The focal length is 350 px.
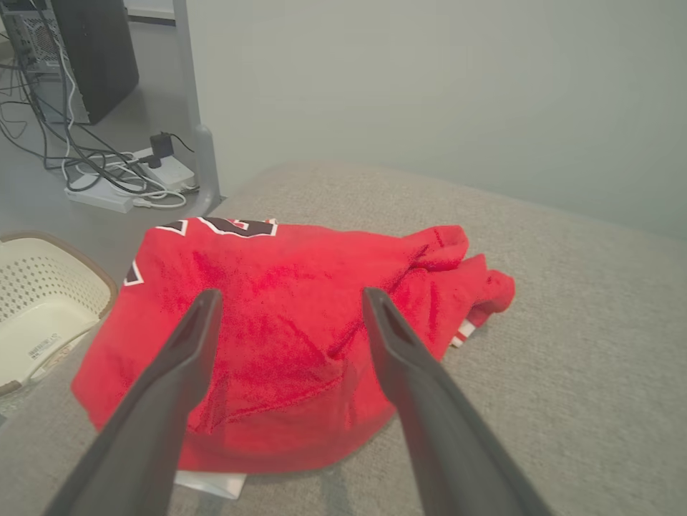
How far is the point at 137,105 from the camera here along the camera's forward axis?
140.6cm

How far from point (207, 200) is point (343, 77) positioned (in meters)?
0.412

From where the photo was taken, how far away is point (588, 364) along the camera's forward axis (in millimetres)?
217

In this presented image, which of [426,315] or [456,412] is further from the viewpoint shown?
[426,315]

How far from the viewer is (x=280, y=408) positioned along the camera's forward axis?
0.387 feet

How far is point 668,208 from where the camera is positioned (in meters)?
0.595

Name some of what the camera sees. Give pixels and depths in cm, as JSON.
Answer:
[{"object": "black computer tower", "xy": [91, 57], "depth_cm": 115.0}, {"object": "basket", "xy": [13, 302], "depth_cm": 57.7}, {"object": "white power strip", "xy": [105, 197], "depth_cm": 86.9}, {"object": "grey metal leg", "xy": [198, 142], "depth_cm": 73.8}]

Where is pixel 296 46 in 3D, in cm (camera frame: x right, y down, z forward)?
(-7.7, -34.6, 57.8)

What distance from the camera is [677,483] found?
0.559 ft

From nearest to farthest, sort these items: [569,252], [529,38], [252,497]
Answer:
[252,497], [569,252], [529,38]

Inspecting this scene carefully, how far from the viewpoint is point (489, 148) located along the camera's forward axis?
609 mm

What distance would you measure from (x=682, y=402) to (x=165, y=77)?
2074 millimetres

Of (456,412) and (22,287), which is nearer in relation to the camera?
(456,412)

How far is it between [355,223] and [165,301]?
177 mm

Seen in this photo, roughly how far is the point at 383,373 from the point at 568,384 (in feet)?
0.562

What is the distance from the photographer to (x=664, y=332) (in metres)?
0.246

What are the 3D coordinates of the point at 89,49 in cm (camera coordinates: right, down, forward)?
(-89.2, -74.4, 113.9)

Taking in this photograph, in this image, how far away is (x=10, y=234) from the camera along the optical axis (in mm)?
544
